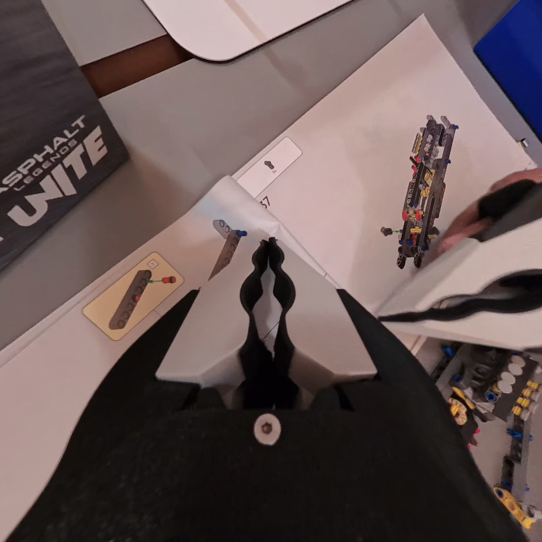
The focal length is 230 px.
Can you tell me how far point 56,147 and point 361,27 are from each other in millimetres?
257

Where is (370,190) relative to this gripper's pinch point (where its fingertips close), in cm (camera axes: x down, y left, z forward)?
(-5.0, -8.0, 3.0)

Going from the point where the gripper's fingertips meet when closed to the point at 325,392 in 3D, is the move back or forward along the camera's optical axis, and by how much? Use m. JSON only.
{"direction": "back", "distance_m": 0.093}

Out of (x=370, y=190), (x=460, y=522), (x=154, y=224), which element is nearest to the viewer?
(x=460, y=522)

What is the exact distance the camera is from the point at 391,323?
5.44 inches

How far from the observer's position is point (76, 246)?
0.412 feet

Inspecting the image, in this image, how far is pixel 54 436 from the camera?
113mm

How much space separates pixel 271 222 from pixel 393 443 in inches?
5.00

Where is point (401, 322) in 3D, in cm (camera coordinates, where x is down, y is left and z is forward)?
(3.0, -7.6, 13.3)

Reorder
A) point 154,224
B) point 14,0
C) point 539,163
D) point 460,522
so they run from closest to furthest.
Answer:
1. point 460,522
2. point 14,0
3. point 154,224
4. point 539,163

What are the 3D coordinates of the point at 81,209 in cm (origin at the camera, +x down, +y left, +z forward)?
(-3.5, 10.7, 12.8)

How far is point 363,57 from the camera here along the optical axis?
198 mm

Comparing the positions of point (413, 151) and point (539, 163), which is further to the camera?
point (539, 163)

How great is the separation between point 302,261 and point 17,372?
0.496 feet

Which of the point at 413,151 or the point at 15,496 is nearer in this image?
the point at 15,496

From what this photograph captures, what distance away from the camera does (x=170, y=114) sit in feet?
0.485

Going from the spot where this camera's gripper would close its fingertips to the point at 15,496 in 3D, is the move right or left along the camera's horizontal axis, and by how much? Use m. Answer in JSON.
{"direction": "left", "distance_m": 0.121}

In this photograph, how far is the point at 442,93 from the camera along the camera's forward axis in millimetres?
217

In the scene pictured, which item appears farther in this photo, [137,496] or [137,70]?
[137,70]

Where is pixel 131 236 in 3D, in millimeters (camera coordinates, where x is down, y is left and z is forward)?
(-20, 82, 134)

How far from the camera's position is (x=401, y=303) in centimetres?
13.2

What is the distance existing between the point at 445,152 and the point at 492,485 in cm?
29.3

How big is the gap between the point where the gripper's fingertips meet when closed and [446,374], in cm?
17.0

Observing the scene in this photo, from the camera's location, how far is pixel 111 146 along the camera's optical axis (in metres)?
0.119

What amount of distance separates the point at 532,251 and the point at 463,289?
0.097ft

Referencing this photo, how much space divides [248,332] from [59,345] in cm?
11.0

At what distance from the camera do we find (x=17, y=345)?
11.3 cm
